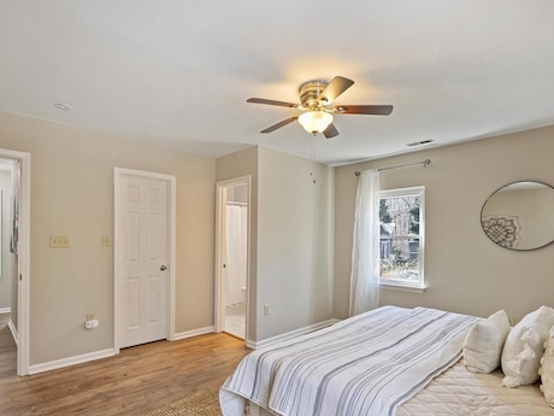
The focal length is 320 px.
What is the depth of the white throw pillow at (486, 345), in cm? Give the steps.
Endpoints: (501, 309), (481, 373)
True span ~ 35.5 cm
Span in pixels = sqrt((501 - 481)**2 + (373 - 309)**2) = 67 px
Depth = focal length * true span / span in pixels = 320 * 35.5 / 67 = 169.6 cm
